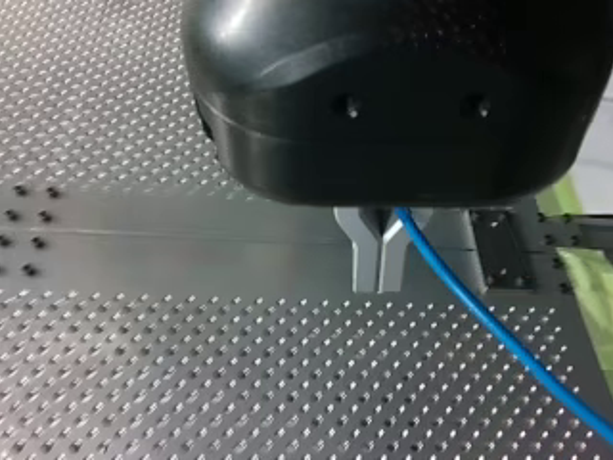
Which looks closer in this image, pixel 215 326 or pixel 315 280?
pixel 215 326

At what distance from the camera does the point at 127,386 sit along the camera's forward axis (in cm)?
47.0

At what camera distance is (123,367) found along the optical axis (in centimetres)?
47.8

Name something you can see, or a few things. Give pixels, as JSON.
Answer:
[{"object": "cable", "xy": [499, 332]}]

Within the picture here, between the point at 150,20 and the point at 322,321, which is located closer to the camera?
the point at 322,321

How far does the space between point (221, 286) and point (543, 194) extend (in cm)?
36.9

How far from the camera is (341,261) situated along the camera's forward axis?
1.840ft

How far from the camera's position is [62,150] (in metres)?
0.615

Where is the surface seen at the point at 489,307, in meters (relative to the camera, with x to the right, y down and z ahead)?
(0.174, 0.074, 0.543)

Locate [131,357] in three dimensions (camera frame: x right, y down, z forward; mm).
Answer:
(-143, 105, 483)

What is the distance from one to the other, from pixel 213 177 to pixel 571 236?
0.383 metres

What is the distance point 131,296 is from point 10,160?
0.677 ft

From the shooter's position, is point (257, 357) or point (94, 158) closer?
point (257, 357)

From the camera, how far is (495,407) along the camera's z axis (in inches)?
19.08

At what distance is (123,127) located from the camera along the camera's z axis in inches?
25.29

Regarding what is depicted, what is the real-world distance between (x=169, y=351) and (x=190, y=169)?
0.678 feet

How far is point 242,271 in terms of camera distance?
54.4cm

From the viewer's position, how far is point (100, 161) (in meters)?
0.610
